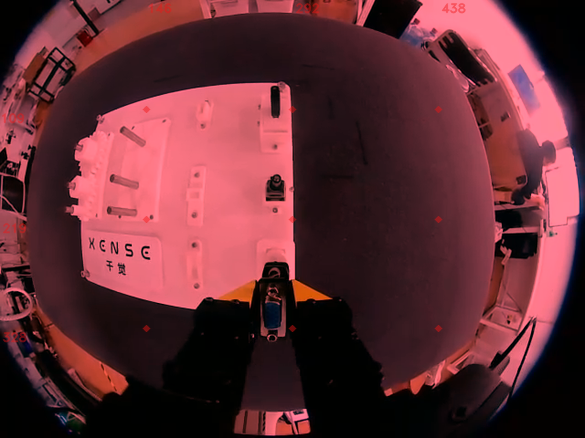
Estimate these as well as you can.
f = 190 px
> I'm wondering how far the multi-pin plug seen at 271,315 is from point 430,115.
0.350 m
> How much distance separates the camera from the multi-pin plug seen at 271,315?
0.090 m
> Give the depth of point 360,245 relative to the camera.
0.194 m
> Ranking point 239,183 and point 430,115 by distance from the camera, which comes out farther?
Point 430,115
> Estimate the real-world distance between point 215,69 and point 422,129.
0.306 m
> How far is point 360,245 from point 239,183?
0.140 m
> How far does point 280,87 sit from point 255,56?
0.085 m
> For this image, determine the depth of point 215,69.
0.195 m
